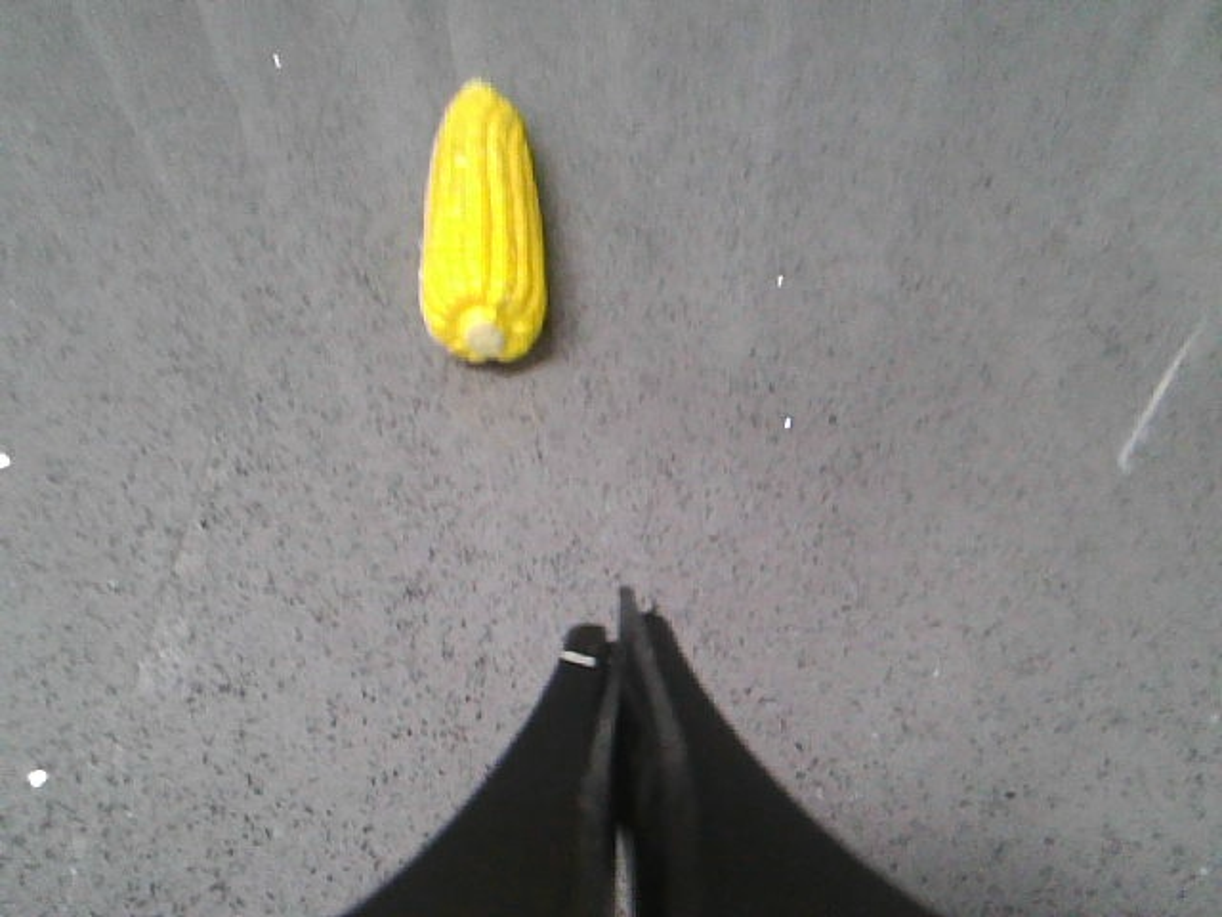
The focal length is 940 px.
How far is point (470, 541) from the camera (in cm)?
33.1
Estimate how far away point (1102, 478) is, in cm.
34.3
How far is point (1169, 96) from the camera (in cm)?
50.2
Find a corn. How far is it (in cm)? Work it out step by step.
Location: (482, 249)
Opposite edges: (424, 221), (541, 221)
Size in the image = 541 - 424 = 117 px
Physical size: about 4.8 cm
Distance from the camera = focal length * physical size / size in the image = 940 * 4.8 / 117 = 38.6 cm
